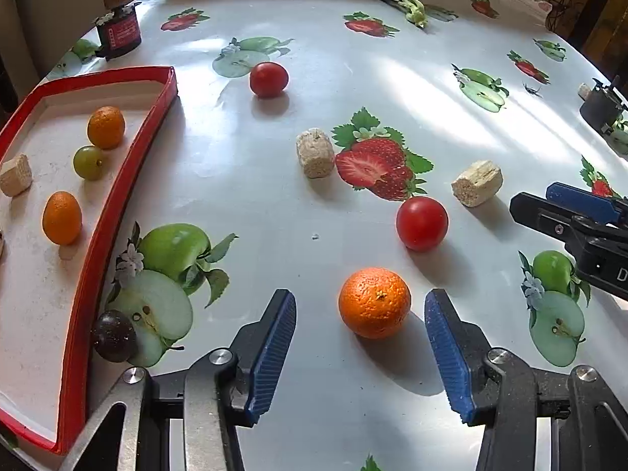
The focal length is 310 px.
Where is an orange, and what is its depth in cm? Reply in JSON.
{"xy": [373, 300], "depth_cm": 14.1}
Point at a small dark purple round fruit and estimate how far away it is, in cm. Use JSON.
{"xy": [115, 334], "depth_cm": 11.4}
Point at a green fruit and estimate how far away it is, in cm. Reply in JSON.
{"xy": [552, 268], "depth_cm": 20.7}
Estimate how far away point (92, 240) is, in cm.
12.6
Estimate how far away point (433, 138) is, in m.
0.258
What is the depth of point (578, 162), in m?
0.293
